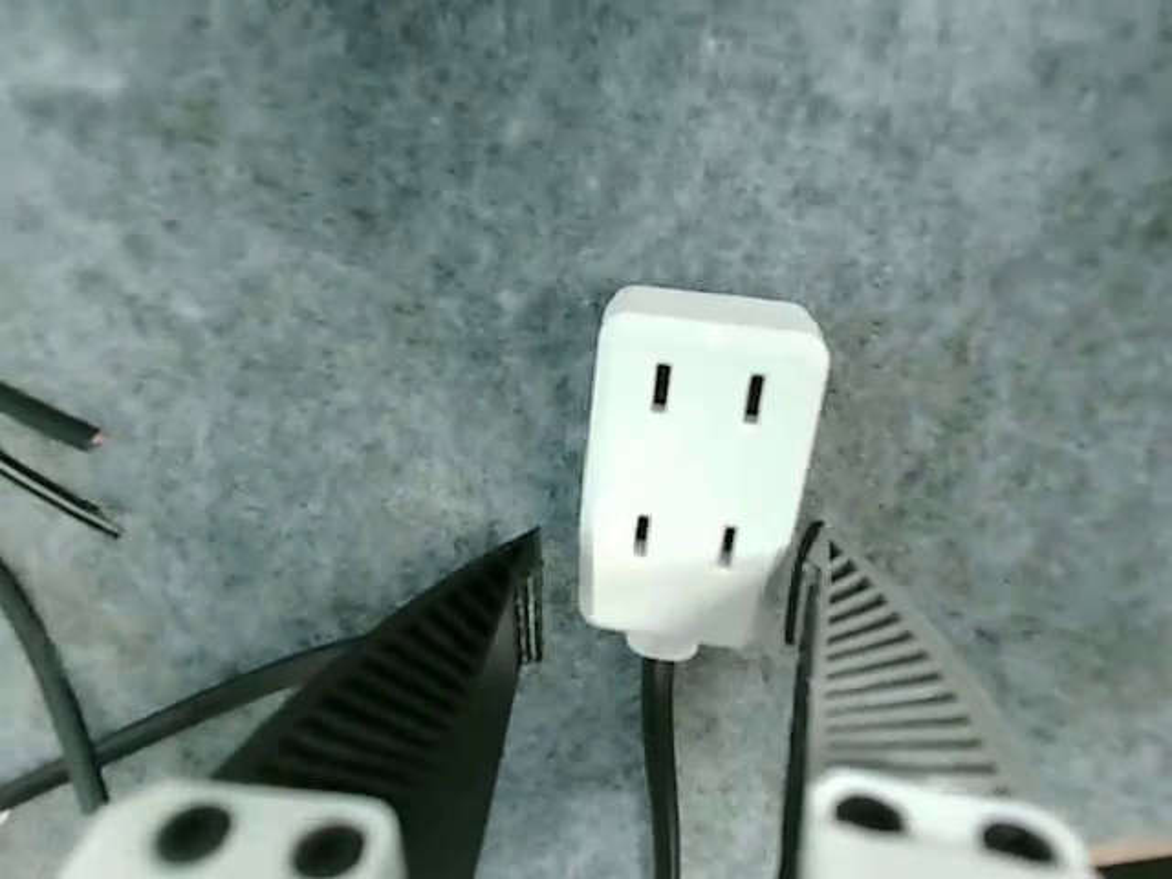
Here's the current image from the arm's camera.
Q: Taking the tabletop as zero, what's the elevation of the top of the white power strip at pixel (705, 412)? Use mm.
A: 21
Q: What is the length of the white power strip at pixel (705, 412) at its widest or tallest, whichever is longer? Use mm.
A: 54
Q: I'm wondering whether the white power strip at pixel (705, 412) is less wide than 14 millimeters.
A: no
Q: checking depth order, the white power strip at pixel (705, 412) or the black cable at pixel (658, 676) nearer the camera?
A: white power strip
